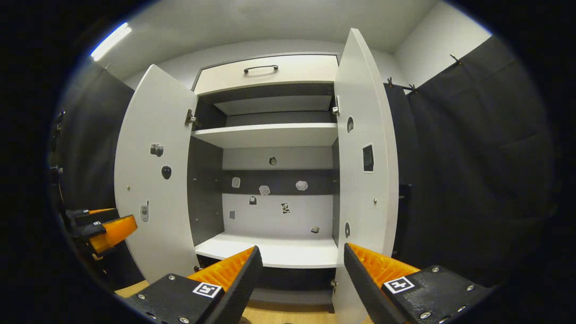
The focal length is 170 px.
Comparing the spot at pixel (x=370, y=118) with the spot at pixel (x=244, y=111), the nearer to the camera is the spot at pixel (x=370, y=118).
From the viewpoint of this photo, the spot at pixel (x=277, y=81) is 0.52 metres away.
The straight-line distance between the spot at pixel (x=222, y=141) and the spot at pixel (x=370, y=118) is 0.58 metres.
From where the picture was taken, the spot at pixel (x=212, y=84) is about 0.55 metres away.
